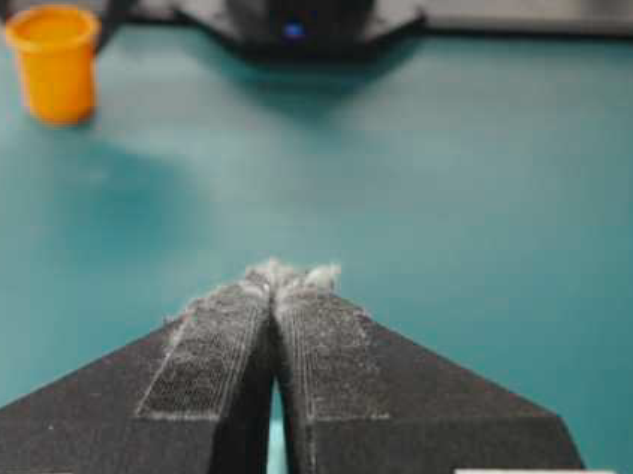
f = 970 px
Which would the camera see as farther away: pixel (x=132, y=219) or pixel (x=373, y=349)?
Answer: pixel (x=132, y=219)
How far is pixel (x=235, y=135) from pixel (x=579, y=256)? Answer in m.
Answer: 0.243 m
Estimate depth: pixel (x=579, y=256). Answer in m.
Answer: 0.588 m
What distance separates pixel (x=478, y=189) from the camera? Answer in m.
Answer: 0.637 m
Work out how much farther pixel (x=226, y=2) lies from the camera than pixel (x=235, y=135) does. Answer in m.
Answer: 0.109 m
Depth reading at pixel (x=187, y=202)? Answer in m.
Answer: 0.605 m
